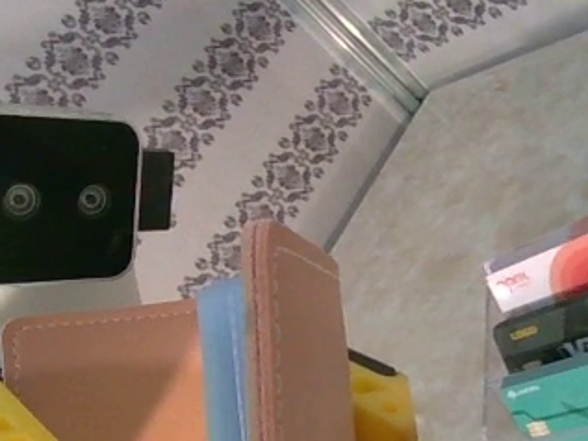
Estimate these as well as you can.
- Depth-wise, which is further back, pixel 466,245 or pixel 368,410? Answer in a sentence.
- Between pixel 466,245 and pixel 368,410, the more distant from the lens is pixel 466,245.
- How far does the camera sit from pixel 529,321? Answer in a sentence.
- The z-distance from the camera to pixel 529,321 is 39.2 centimetres.
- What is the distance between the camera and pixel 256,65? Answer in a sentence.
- The image puts pixel 256,65 at a depth of 87.4 centimetres.
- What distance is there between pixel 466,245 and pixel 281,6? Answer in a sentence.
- Measured point to point, pixel 466,245 and pixel 281,6 are 42.5 centimetres apart.
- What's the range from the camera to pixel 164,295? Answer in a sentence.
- Relative to the camera, pixel 164,295 sits at a depth of 79.8 centimetres.
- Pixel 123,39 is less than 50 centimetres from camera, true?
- nope
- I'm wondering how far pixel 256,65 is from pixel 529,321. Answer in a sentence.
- Going straight from pixel 529,321 to pixel 256,65 covers 56.3 centimetres.
